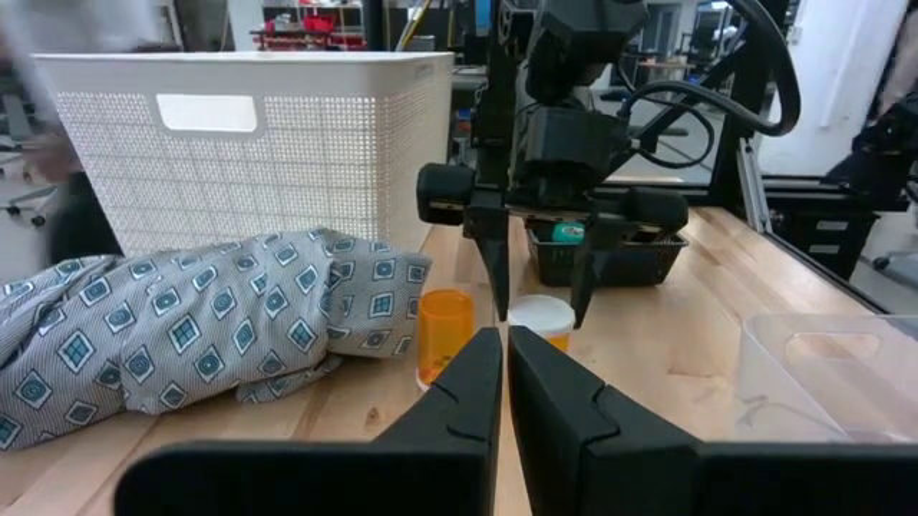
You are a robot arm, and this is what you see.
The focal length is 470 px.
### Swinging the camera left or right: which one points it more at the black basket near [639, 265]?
right

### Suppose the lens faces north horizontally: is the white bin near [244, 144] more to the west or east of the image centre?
west

